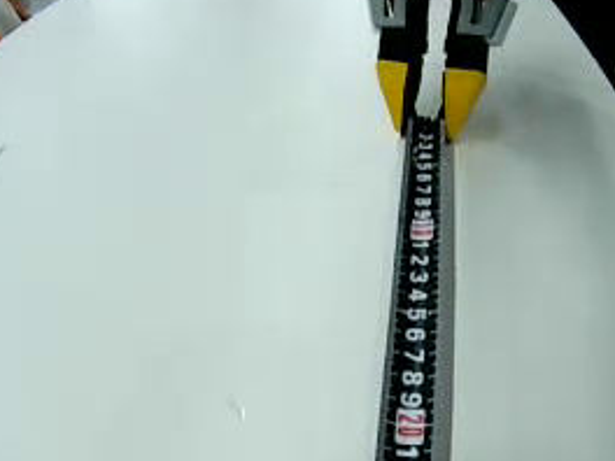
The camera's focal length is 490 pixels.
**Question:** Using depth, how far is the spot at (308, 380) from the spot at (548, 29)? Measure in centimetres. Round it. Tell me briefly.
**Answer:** Roughly 44 centimetres.

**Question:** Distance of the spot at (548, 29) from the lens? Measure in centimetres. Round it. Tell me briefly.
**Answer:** The spot at (548, 29) sits about 44 centimetres away.

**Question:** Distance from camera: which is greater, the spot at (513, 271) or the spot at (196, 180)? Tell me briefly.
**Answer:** The spot at (196, 180), it's more distant.

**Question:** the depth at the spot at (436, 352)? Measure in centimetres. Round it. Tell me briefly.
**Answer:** Roughly 19 centimetres from the viewpoint.

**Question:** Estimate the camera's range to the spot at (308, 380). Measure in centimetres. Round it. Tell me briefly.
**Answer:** 20 centimetres.

